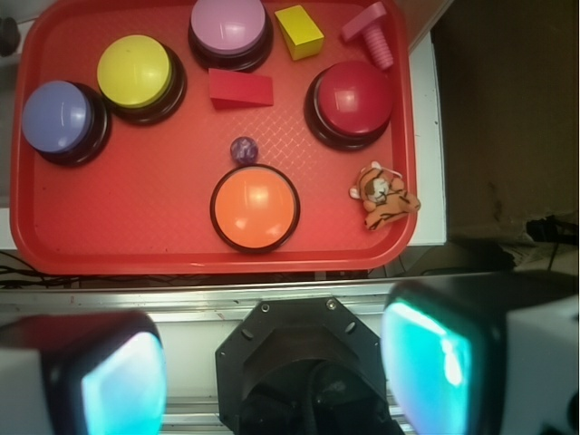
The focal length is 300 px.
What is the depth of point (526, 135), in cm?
25.5
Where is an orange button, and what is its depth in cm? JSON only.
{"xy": [255, 207], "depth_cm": 26.2}
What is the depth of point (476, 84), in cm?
29.7
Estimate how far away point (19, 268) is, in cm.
28.8
